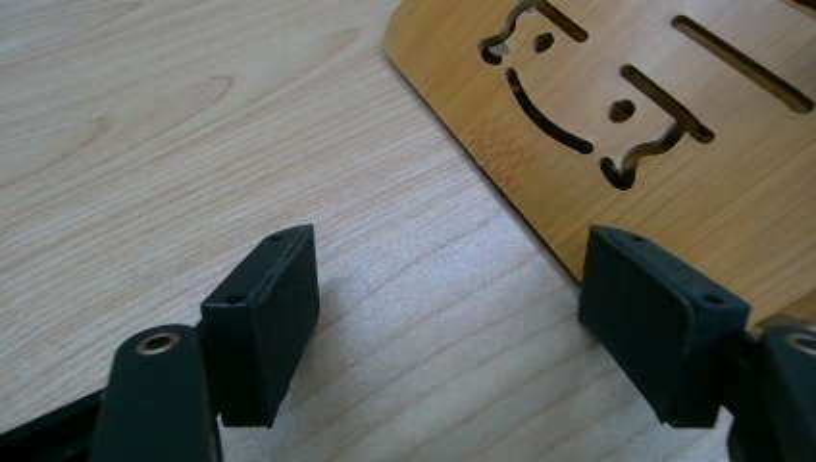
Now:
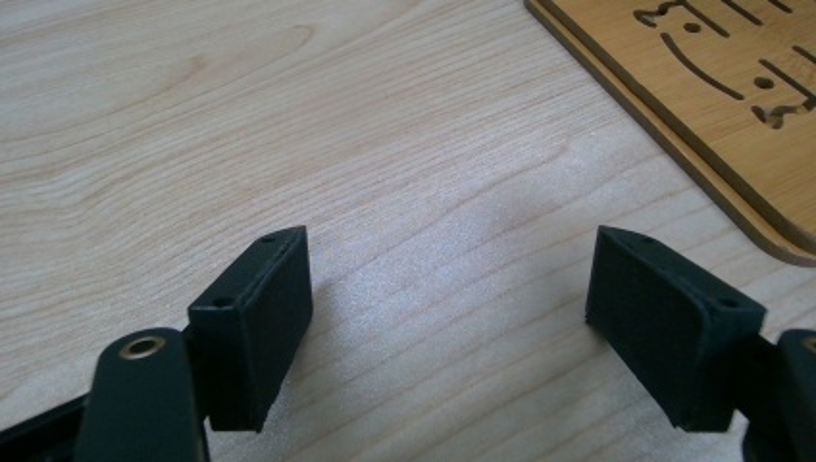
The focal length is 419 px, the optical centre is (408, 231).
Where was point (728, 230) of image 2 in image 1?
hidden
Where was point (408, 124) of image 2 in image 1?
[331, 189]
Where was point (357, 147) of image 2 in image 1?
[272, 219]
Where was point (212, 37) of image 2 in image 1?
[120, 93]
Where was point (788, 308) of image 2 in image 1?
hidden
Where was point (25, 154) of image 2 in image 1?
out of view
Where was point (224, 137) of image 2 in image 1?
[125, 214]
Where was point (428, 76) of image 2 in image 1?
[354, 130]
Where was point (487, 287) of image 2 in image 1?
[411, 385]
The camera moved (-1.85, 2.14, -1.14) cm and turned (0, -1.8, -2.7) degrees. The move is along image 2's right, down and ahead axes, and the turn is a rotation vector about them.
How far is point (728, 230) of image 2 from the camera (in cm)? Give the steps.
Same point in image 1: hidden, so can't triangulate
Depth by eye ≈ 11.6 cm
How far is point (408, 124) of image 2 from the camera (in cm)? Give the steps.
Same point in image 1: (331, 189)
Lens distortion: small
With the camera's turn undone = (331, 189) rotated by (0, 1.8, 2.7) degrees = (347, 186)
Parallax in y = 186 − 124 = 62 px
Pixels from centre = 186 − 231 = -45 px
Depth = (focal length × move down − pixels from centre × move ahead) / parallax = (419 × 2.14 − (-45) × (-1.14)) / 62 = (896.66 − 51.3) / 62 = 845.36 / 62 = 13.6 cm
